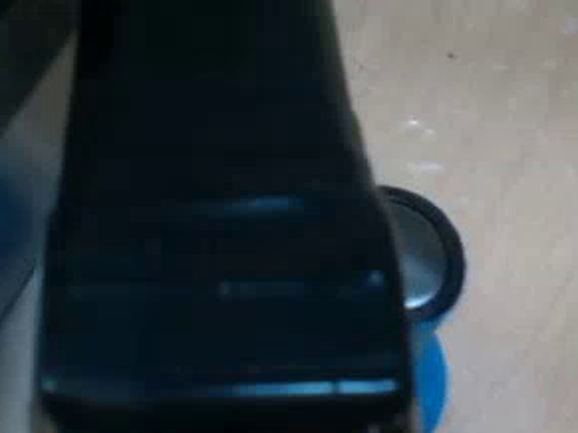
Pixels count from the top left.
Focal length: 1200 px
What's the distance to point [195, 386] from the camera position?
about 3.0 inches
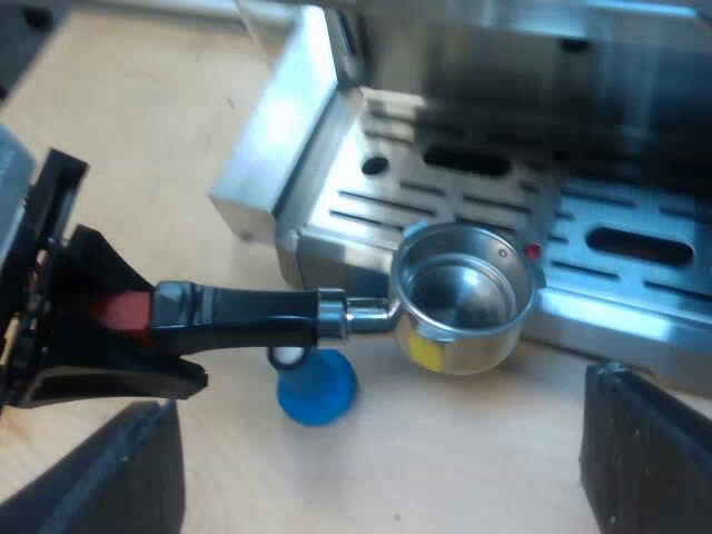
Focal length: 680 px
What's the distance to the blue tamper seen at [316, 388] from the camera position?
about 15.7 inches
